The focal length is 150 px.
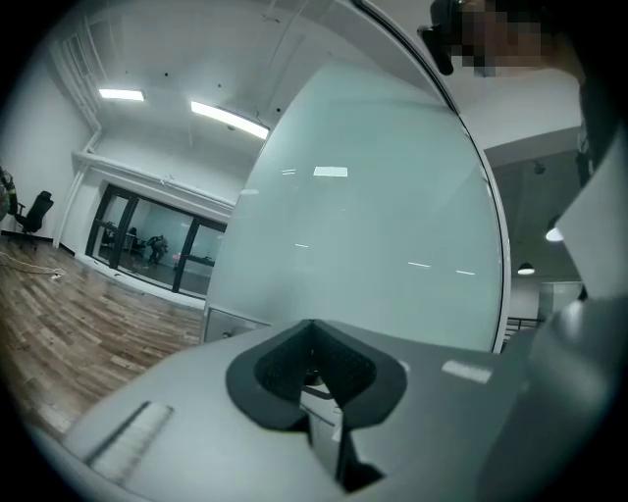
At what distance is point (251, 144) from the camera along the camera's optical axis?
2.48 m

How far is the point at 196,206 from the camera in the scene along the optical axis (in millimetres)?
2373

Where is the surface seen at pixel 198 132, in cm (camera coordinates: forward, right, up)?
(208.4, -235.3, 240.7)

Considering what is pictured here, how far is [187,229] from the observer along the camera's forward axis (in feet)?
7.98

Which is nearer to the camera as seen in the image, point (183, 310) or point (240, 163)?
point (183, 310)

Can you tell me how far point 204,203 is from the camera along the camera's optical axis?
7.906 ft

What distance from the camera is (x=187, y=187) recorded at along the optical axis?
205.9cm

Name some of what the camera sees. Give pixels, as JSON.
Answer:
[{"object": "door", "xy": [372, 244]}]

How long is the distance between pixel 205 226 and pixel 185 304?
1.57 m

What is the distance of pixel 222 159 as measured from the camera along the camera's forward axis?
2508 mm

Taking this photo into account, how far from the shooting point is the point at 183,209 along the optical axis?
2279 millimetres

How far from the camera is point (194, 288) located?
8.088 feet

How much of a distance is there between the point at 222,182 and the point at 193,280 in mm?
2060

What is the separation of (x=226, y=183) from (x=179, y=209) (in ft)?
3.62

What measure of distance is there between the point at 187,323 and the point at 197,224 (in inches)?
74.52

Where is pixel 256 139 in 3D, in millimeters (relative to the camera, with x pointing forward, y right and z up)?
(2364, -1101, 2135)

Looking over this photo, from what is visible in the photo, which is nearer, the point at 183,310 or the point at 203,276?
the point at 183,310
